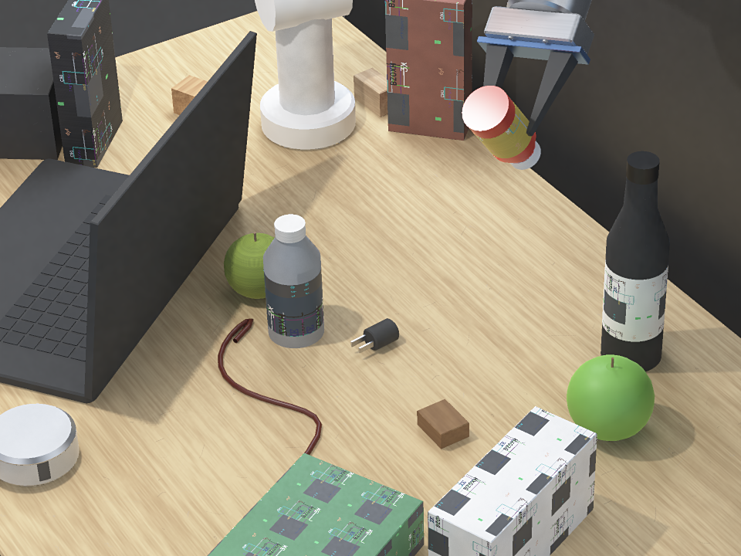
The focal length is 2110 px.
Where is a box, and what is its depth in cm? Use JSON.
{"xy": [519, 493], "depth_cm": 179.5}
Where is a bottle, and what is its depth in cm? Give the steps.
Position in the image: (293, 286)
Opposite edges: (265, 283), (321, 279)
Size in pixels = √((321 - 265)² + (283 - 279)²) = 56 px
Actual size ≈ 5.5 cm
Depth = focal length · actual size / size in pixels = 2110 · 5.5 / 56 = 207.2 cm
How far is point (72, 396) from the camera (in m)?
2.043
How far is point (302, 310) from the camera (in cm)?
207.7
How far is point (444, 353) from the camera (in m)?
2.092
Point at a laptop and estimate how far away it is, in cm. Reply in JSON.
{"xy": [123, 242], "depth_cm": 197.7}
